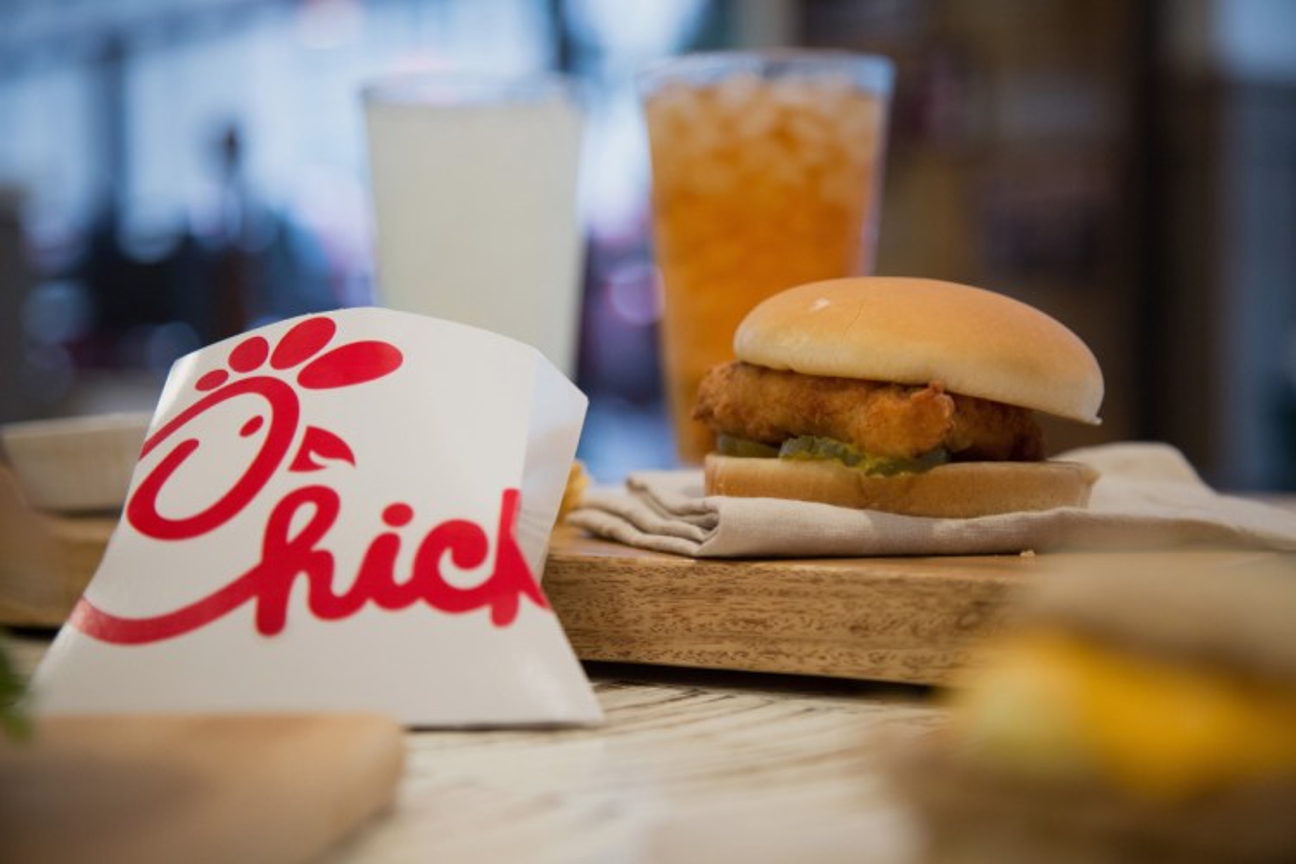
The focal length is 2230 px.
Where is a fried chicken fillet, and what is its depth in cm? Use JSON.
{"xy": [863, 413], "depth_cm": 56.4}
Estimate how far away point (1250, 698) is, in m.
0.36
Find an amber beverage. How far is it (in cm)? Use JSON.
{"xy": [757, 194], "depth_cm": 83.7}
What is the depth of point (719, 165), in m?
0.84
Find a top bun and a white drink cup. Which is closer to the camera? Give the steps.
Top bun: pixel (925, 343), depth: about 56.1 cm
White drink cup: pixel (481, 203), depth: about 84.0 cm
Comparison: 56.1 < 84.0
Closer: top bun
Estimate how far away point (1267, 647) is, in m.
0.36
